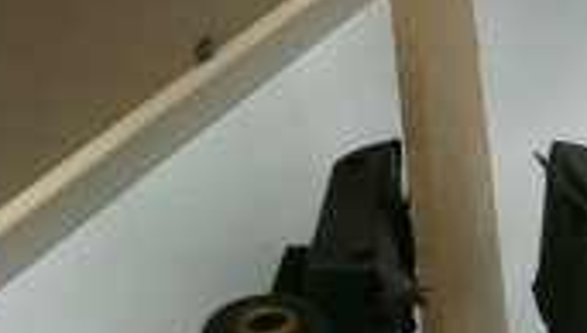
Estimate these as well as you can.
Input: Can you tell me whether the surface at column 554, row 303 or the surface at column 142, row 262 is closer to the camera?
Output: surface at column 554, row 303
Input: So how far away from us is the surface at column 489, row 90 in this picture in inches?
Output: 7.8
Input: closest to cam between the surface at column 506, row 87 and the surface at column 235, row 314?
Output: surface at column 235, row 314
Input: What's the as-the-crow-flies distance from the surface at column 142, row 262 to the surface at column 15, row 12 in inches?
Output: 2.5
